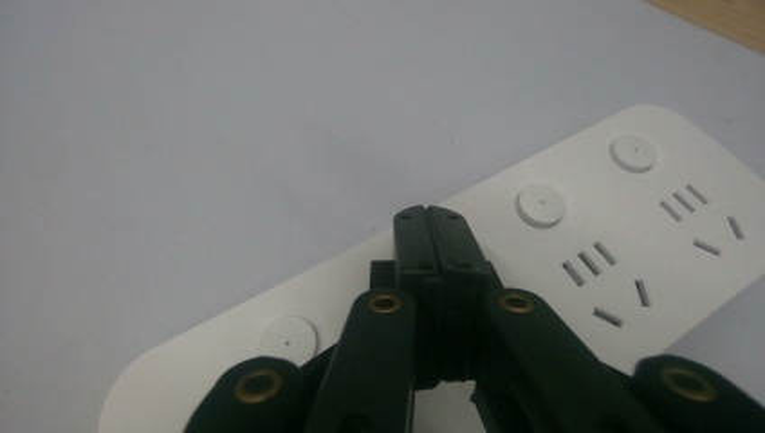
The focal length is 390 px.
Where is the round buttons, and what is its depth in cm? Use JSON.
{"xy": [540, 206], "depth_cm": 12.0}
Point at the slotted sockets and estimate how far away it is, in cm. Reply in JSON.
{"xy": [603, 278], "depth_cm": 11.1}
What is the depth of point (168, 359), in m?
0.096
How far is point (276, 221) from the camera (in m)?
0.151
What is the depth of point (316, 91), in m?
0.185
